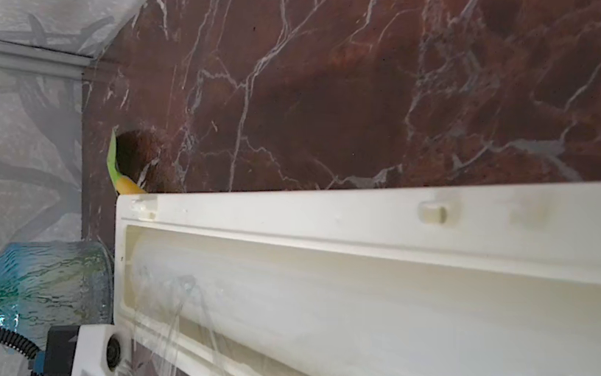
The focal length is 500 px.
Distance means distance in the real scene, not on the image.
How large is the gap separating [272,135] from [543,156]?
0.568 feet

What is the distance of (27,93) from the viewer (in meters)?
0.69

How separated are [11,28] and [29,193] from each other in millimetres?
217

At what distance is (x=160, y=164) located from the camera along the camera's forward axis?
475mm

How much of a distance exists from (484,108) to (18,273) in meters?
0.51

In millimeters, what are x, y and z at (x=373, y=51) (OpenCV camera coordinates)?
(36, -66, 271)

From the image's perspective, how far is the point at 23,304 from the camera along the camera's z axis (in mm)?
511

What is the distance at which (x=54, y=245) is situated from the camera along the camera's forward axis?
0.56m

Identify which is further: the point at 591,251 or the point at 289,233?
the point at 289,233

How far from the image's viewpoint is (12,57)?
0.67m

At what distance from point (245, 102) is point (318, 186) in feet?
0.33

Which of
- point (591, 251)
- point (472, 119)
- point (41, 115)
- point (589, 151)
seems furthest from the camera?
point (41, 115)

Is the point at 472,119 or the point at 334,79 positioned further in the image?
the point at 334,79

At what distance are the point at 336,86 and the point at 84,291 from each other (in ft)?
1.35

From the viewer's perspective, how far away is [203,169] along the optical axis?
0.41m

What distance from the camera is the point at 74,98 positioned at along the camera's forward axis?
29.03 inches

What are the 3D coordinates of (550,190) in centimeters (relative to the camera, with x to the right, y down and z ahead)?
(5.6, 0.1, 12.4)

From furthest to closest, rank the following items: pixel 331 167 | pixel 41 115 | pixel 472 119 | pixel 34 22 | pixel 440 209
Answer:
pixel 41 115 → pixel 34 22 → pixel 331 167 → pixel 472 119 → pixel 440 209

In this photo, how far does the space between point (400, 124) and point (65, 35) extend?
22.82 inches

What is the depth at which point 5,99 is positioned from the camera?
0.68 meters

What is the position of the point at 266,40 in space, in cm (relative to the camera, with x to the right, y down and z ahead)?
(-2.6, -9.4, 34.5)

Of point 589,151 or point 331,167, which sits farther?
point 331,167

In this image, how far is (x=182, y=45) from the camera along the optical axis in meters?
0.45
